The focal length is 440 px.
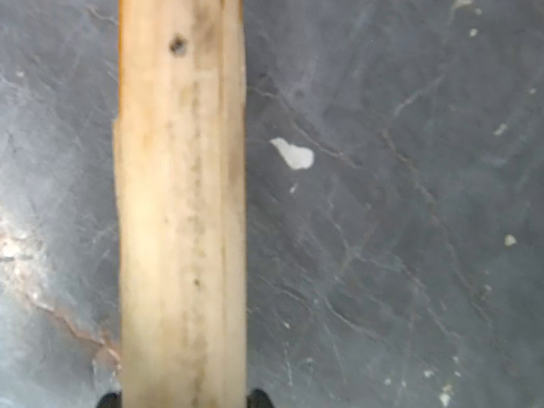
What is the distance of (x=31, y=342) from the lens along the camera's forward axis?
10.4cm

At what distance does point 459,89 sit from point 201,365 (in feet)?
0.30

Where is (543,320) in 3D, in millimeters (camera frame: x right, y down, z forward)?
(72, 29, 144)

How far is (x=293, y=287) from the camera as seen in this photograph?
121 millimetres

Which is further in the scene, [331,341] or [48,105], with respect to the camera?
[331,341]

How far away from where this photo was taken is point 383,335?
13.1cm

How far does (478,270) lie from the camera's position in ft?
0.44

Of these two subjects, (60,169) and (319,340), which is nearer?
(60,169)

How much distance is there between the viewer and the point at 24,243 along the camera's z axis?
0.10 m

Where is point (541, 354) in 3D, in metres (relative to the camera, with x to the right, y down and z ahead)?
(0.073, 0.038, 0.146)

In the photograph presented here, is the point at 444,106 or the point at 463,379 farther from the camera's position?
the point at 463,379

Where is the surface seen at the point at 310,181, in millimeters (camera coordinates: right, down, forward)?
(8, -6, 115)

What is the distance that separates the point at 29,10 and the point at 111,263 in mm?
58

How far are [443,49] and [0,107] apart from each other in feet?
0.35

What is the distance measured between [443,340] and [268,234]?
0.06 m

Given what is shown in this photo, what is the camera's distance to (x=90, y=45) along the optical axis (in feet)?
0.30

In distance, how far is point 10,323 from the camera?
102 mm

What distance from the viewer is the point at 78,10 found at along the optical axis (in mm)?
91

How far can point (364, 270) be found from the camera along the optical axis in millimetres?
125

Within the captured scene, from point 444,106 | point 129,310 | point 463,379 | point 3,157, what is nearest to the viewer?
point 129,310

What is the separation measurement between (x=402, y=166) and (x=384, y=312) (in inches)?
1.44

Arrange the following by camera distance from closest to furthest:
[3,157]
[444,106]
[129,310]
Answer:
[129,310], [3,157], [444,106]

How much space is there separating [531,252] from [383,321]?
0.143 feet
